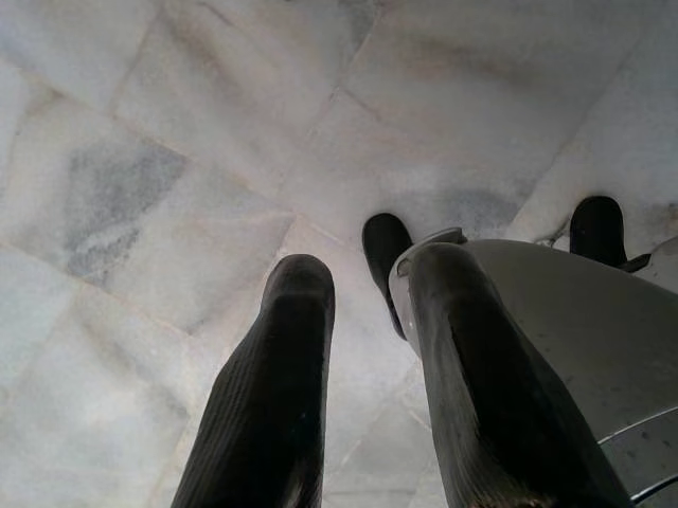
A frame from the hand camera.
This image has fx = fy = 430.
Is the spot at pixel [481, 233] in excess of 140 cm from the lens?
a. Yes
b. No
-> b.
What's the range from the camera to the spot at pixel [392, 380]?
a. 110 cm
b. 65 cm
c. 39 cm
-> b.
Report the point-to-point distance between the spot at pixel [406, 465] and the spot at pixel [481, 233].
a. 38 cm
b. 20 cm
c. 71 cm
d. 11 cm
-> a.
Between the spot at pixel [517, 186] and the spot at pixel [451, 270], which is nearer the lens?
a. the spot at pixel [517, 186]
b. the spot at pixel [451, 270]
-> b.
